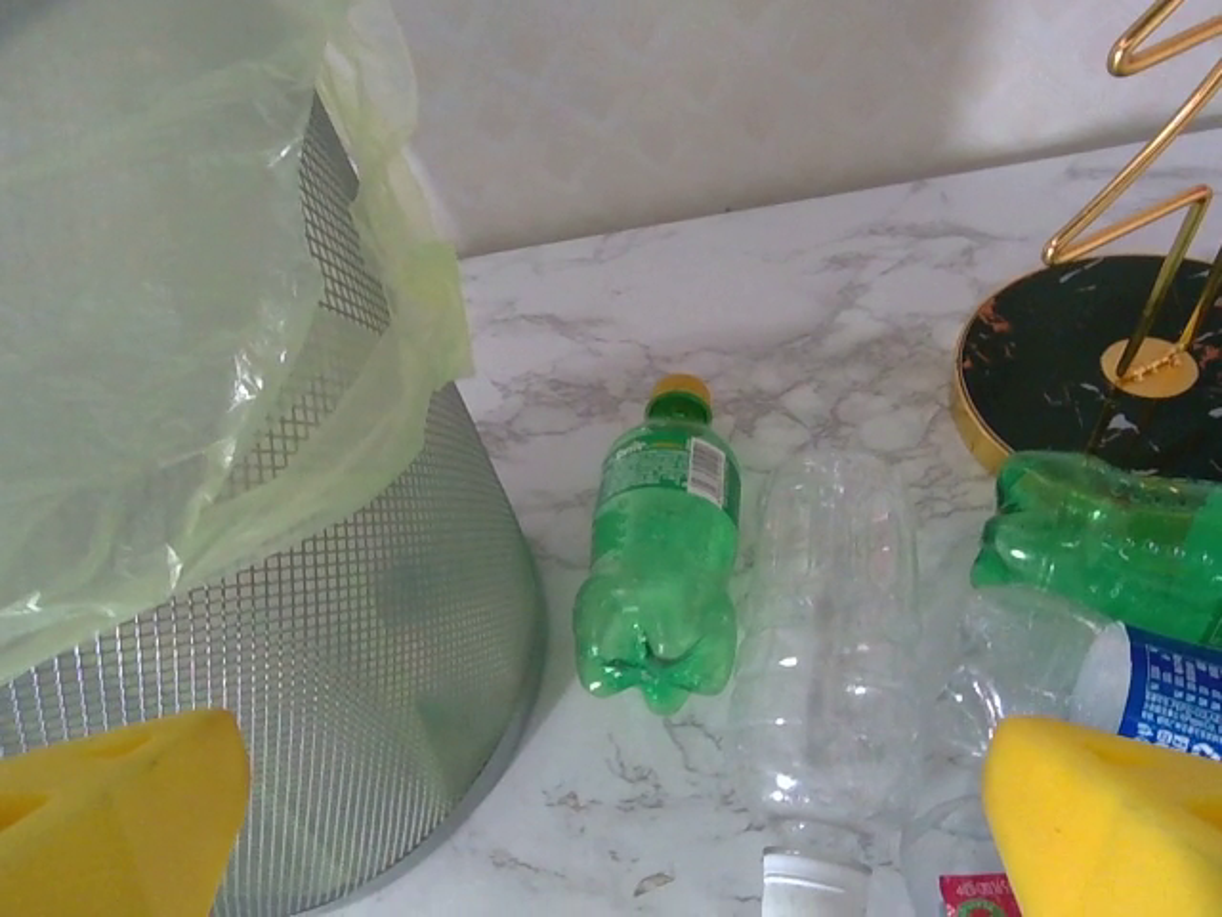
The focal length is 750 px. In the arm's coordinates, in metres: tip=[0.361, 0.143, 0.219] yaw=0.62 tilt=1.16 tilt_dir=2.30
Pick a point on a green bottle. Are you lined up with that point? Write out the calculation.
Green bottle: pixel (665, 554)
Where the gripper would land if lowered straight down: below the image
Error right in the image ~ -0.016 m
Error up in the image ~ 0.128 m
Image right, in the arm's axes = (cos(yaw), sin(yaw)) = (cos(0.62), sin(0.62)) = (0.814, 0.581)
Image up, in the arm's axes = (-sin(yaw), cos(yaw)) = (-0.581, 0.814)
Move = error right * image right + error up * image up = -0.016 * (0.814, 0.581) + 0.128 * (-0.581, 0.814) = (-0.087, 0.095) m
New position = tip + move = (0.361, 0.143) + (-0.087, 0.095) = (0.274, 0.238) m
Length of the move = sqrt((-0.087)**2 + 0.095**2) = 0.129 m
Lined up (within 0.02 m)? 0.129 >= 0.02, so no
